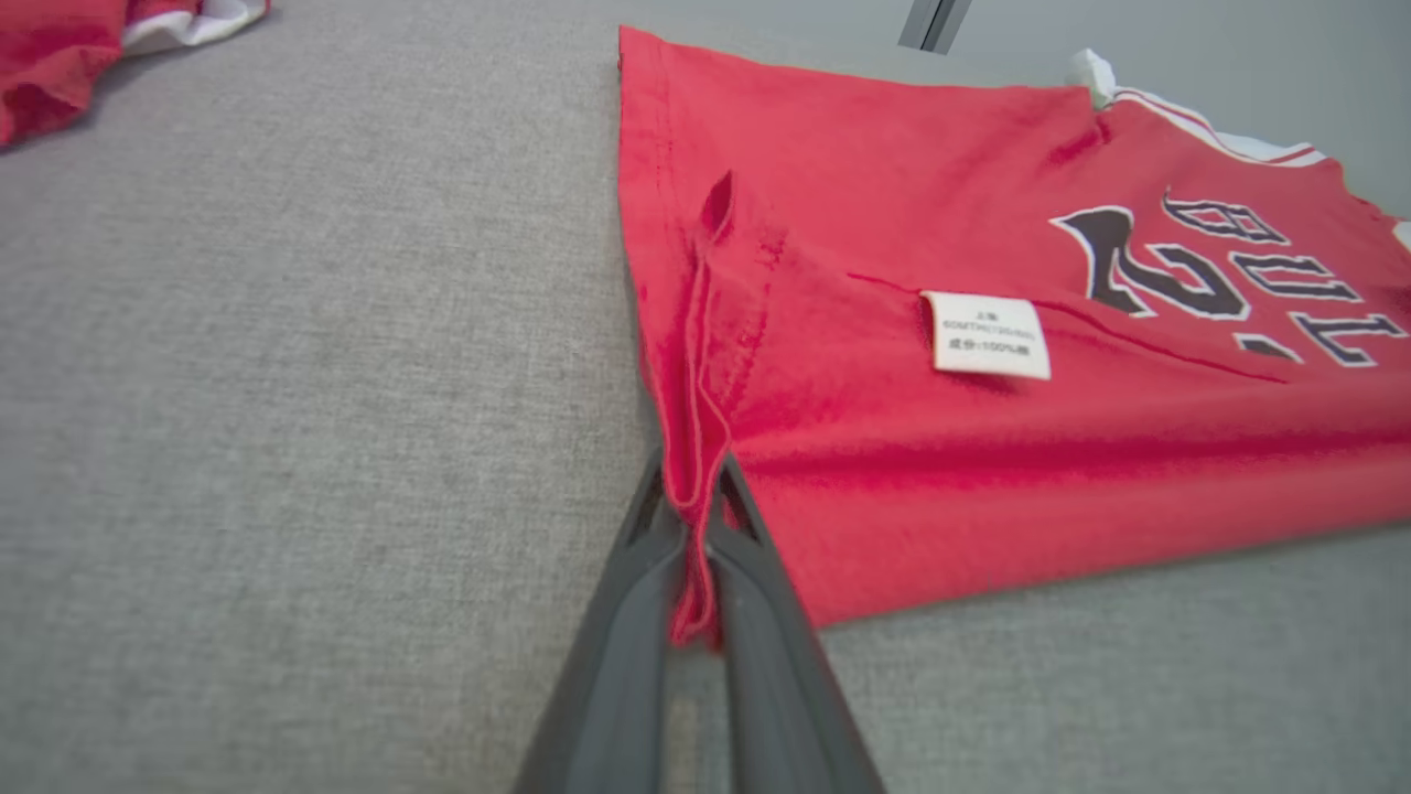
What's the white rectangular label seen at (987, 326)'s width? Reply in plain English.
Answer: The estimated width of the white rectangular label seen at (987, 326) is 2.8 centimetres.
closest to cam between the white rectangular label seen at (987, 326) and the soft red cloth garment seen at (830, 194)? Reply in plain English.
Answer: Of the white rectangular label seen at (987, 326) and the soft red cloth garment seen at (830, 194), nearest the camera position is the white rectangular label.
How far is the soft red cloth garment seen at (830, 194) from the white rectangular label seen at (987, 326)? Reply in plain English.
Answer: The vector from the soft red cloth garment seen at (830, 194) to the white rectangular label seen at (987, 326) has a length of 7.4 centimetres.
